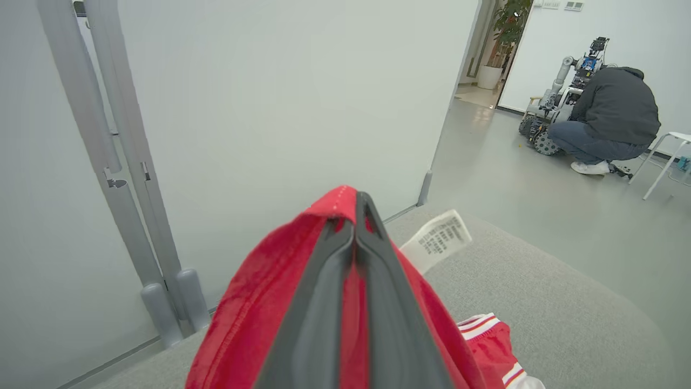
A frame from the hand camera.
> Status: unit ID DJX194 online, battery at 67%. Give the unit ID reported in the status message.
The unit ID is DJX194.
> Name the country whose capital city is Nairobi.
Nairobi is the capital of Kenya.
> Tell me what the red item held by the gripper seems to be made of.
It seems to be made of fabric.
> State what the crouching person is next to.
The crouching person is next to a wheeled robot with an arm.
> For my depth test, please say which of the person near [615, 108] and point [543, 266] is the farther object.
The person near [615, 108]
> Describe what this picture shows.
A gripper holds up a red garment with a white tag over a grey surface beside pale panels, while someone in dark clothes crouches by a wheeled robot in the background.
